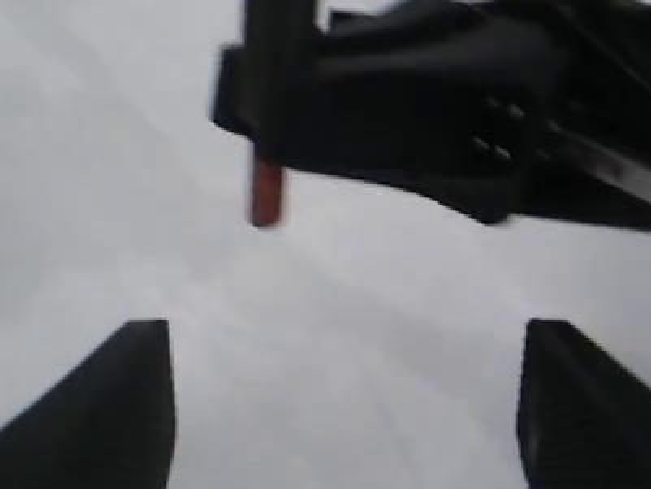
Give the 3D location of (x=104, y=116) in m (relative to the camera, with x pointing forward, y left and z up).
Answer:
(0.540, 0.149, 0.087)

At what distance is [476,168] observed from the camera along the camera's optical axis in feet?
0.642

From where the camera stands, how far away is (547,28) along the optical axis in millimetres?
213

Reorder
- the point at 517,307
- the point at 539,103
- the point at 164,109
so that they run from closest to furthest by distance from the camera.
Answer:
the point at 539,103 < the point at 164,109 < the point at 517,307

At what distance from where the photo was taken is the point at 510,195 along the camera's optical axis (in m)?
0.195

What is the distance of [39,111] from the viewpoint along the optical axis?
0.501 metres

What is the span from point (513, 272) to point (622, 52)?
0.562 metres

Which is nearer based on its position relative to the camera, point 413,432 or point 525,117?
point 525,117

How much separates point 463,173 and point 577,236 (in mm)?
552

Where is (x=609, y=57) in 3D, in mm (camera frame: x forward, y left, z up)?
(204, -74, 48)

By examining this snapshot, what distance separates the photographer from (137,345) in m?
0.106

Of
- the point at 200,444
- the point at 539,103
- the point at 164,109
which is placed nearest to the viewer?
the point at 539,103

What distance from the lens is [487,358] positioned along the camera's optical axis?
66.4 cm

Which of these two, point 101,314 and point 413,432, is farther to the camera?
point 413,432

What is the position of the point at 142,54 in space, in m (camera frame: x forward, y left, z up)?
(0.613, 0.142, 0.147)

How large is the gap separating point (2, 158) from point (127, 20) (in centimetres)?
21.4

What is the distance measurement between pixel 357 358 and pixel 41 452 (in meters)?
0.480

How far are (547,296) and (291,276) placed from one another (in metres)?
0.292

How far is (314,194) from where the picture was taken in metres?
0.650

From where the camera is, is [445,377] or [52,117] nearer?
[52,117]

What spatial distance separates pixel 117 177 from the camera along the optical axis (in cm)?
51.1

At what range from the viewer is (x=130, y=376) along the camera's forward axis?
0.100m

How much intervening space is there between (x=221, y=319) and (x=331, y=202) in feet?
0.641
